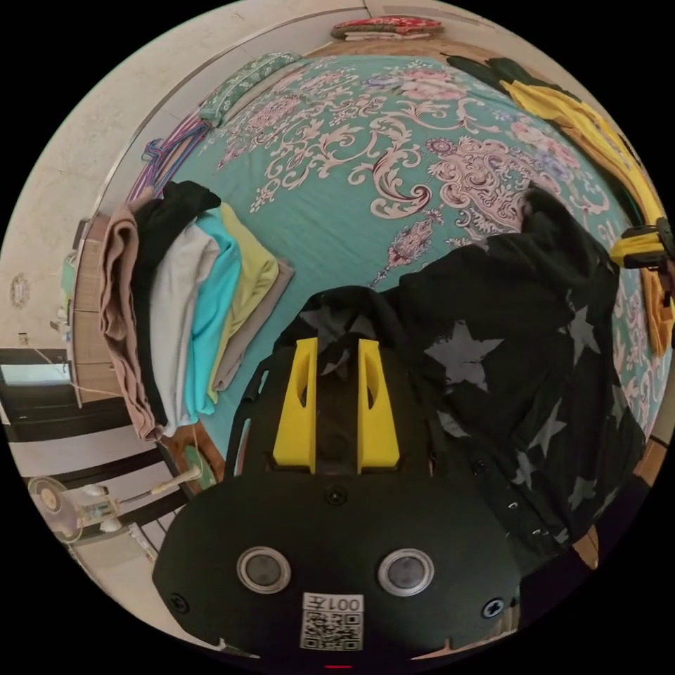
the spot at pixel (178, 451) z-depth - 53.6 inches
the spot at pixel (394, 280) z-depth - 8.5 inches
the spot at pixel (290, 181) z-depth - 10.7 inches
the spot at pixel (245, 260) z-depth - 8.0 inches
